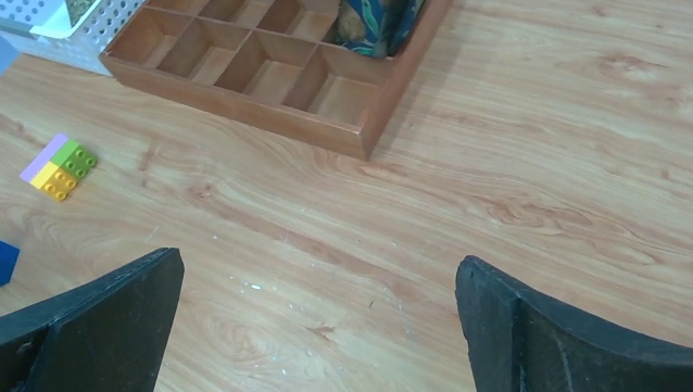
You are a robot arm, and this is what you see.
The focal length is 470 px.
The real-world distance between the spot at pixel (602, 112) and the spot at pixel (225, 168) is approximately 36.8 centimeters.
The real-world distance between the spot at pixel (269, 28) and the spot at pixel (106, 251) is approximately 30.0 centimeters.
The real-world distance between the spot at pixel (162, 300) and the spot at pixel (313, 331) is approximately 26.8 centimeters.
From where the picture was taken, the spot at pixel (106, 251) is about 46.5 centimeters away.
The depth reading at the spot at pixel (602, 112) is 43.3 centimeters.
